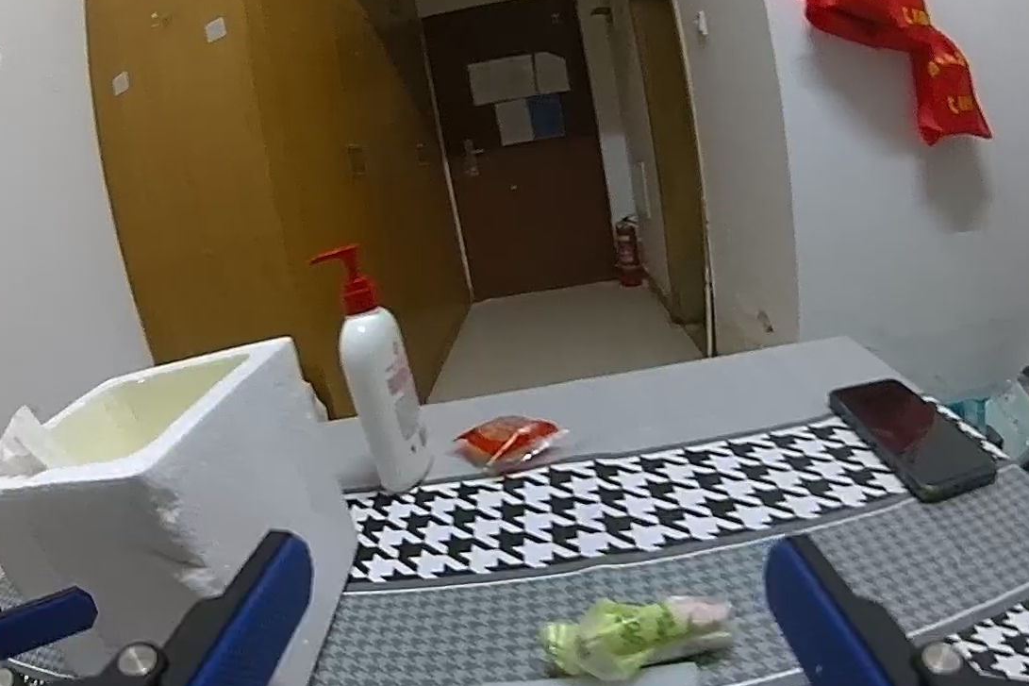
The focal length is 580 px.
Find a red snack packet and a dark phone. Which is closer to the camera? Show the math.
Red snack packet: at (506, 441), depth ≈ 45.8 cm
Dark phone: at (921, 441), depth ≈ 35.9 cm
Comparison: 35.9 < 45.8
Answer: dark phone
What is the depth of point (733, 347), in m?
2.00
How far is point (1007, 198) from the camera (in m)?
1.17
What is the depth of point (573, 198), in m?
3.77
